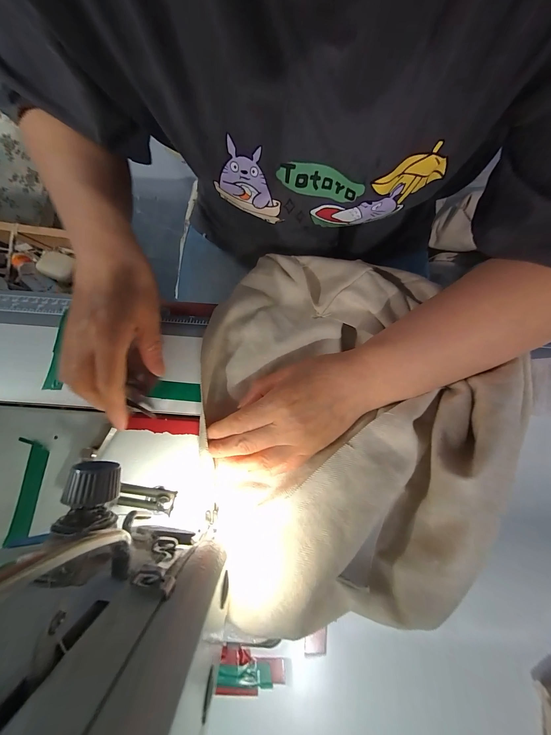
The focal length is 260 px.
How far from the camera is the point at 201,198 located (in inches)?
16.98

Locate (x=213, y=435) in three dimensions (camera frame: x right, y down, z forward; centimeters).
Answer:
(-5.2, 5.7, 22.2)

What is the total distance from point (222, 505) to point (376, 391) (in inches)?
6.40

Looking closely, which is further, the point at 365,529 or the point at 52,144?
the point at 52,144

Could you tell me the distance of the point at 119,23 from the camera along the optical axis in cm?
15.7

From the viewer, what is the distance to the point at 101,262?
194 mm

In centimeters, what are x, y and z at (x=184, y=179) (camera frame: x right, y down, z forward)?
(-38.1, -78.9, 111.0)

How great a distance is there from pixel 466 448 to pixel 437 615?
112 millimetres

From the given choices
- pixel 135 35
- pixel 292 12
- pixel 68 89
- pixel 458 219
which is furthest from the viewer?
pixel 458 219

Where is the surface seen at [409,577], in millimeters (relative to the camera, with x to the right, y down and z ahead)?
(95, 149, 189)

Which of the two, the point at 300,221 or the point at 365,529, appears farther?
the point at 300,221

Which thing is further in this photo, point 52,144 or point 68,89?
point 52,144

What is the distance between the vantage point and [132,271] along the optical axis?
20.4cm

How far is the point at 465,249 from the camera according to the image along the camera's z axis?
524 millimetres

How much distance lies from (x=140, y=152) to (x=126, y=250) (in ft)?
0.53

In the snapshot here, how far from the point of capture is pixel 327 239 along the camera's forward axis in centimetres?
34.5

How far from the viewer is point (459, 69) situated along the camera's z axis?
0.14 m

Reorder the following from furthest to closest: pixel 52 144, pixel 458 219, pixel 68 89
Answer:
pixel 458 219, pixel 52 144, pixel 68 89

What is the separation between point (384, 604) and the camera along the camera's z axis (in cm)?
18.9

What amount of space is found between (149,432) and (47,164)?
251mm

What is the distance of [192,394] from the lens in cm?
25.1

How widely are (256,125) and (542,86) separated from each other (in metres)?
0.16

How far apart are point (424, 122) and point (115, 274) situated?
0.23 meters
